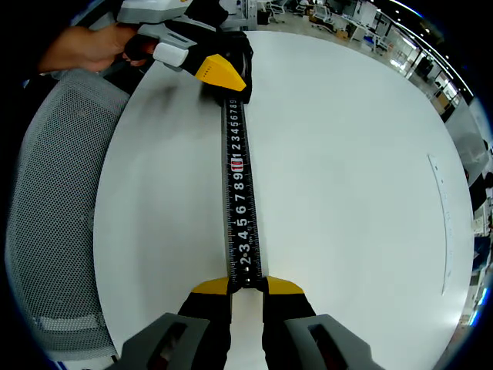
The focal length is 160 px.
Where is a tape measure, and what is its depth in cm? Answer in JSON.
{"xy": [245, 267], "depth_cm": 10.6}
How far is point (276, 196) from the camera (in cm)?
14.2
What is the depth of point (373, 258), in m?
0.123
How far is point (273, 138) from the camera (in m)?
0.157
